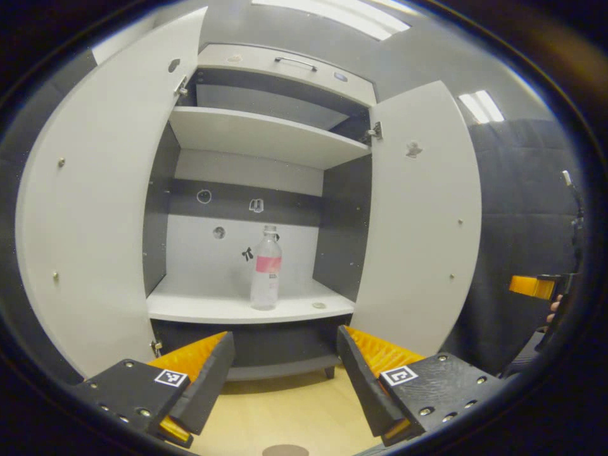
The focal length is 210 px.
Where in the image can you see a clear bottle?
[266,268]

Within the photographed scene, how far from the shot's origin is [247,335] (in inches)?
21.58

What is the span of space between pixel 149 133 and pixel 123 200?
14.5cm

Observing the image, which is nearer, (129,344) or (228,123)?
(129,344)

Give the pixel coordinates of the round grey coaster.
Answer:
(285,450)

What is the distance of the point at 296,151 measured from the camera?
0.591 m

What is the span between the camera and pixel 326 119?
2.127 feet

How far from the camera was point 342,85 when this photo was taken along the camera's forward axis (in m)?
0.466

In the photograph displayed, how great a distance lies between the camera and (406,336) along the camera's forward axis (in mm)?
327

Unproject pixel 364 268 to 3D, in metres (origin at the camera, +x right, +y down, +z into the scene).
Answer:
(0.159, 0.119, 0.502)

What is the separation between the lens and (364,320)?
0.449 m

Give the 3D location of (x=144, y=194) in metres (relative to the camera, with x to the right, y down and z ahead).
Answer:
(-0.291, -0.072, 0.283)

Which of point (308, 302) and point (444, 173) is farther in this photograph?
point (308, 302)

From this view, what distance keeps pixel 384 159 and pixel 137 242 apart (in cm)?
59.0

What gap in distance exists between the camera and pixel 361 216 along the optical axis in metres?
0.552

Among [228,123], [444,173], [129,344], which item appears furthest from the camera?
[228,123]

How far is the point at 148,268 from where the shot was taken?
0.353m

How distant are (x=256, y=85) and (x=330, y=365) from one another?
3.064 feet

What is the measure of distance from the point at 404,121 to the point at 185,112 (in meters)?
0.521
